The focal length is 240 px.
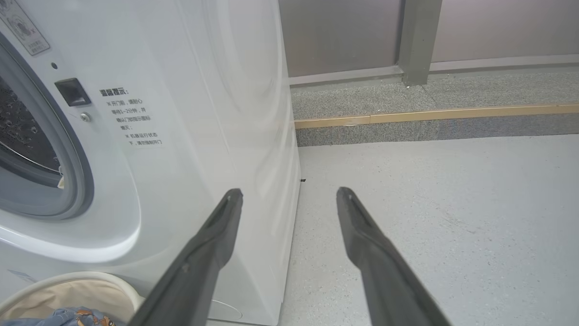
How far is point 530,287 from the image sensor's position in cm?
44.6

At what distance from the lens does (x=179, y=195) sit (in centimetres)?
22.7

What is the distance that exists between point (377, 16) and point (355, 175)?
66.2 centimetres

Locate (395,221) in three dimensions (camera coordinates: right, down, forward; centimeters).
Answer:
(27.6, 15.3, 61.8)

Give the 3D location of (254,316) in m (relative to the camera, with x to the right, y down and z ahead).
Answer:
(-0.059, 0.261, 0.400)

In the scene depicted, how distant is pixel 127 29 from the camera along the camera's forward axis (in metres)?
0.141

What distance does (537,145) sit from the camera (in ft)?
2.506

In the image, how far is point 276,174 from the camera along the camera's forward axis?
459 mm

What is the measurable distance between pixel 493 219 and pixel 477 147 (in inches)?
12.88

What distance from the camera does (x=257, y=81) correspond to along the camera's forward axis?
351mm

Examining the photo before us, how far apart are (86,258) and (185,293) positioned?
427 mm

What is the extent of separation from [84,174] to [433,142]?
0.962 m

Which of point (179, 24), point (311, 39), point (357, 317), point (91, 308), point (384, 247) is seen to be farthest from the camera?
point (311, 39)

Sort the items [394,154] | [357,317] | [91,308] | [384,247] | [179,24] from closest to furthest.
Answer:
[384,247] → [179,24] → [91,308] → [357,317] → [394,154]

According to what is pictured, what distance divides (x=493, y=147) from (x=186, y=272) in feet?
3.375

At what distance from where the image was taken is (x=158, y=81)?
0.527 feet

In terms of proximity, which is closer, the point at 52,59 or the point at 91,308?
the point at 52,59

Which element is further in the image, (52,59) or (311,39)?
(311,39)

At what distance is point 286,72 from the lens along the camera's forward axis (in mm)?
569

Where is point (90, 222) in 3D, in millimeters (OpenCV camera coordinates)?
(-277, 82, 322)

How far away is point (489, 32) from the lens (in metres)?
0.896

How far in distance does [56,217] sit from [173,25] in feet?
1.128

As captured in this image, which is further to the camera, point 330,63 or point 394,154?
point 330,63
